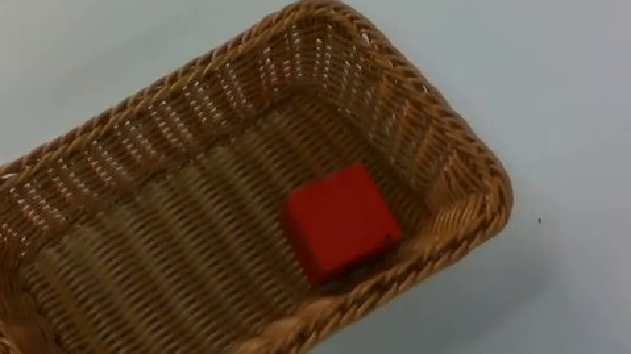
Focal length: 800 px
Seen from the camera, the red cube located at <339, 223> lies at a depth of 44.2 cm.
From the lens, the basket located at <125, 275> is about 49.3 cm away.
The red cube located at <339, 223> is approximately 5.8 cm in width.
